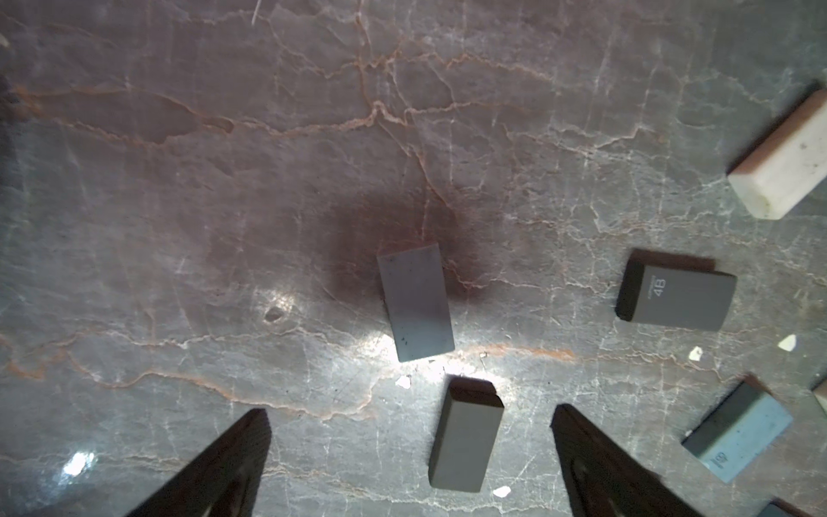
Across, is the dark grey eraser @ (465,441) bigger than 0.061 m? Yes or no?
no
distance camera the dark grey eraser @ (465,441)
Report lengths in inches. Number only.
5.2
